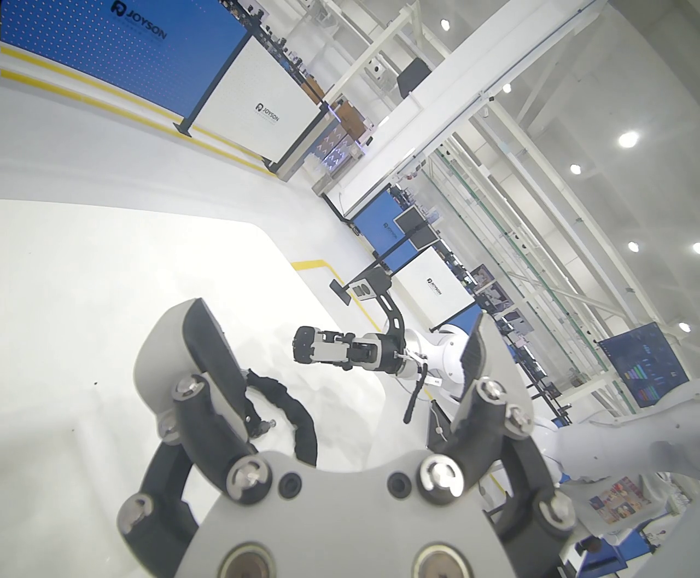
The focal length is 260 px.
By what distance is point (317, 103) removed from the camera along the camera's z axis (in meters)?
3.047

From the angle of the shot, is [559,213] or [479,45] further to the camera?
[559,213]

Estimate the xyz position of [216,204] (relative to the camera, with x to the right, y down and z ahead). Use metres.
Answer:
(-1.020, -0.759, 2.048)

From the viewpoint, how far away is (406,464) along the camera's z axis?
6.1 cm

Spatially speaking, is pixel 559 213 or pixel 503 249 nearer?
pixel 559 213

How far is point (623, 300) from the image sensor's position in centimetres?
358.9

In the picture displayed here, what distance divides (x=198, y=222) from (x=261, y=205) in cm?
236.4

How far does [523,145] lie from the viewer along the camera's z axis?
3.919 metres

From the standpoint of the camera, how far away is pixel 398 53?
4.177 m

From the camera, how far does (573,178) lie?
391.3 centimetres

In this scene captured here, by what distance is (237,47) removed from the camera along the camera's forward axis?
6.630ft

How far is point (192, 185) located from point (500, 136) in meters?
4.788

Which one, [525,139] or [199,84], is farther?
[525,139]

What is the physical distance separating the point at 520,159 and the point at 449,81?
1.695m

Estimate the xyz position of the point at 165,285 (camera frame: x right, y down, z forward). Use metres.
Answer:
(-0.267, -0.021, 0.383)

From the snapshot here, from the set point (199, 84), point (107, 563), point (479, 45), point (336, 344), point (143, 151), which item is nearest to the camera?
point (107, 563)

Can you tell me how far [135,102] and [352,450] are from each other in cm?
301.0

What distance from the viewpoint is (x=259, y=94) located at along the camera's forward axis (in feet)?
8.274

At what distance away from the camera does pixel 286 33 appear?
13.553 feet

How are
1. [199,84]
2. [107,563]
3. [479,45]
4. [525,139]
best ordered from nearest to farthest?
[107,563], [199,84], [479,45], [525,139]

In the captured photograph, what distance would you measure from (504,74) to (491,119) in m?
1.125

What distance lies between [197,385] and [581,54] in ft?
16.980

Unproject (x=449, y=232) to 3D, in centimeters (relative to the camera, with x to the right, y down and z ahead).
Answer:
(197.6, -125.5, 487.2)
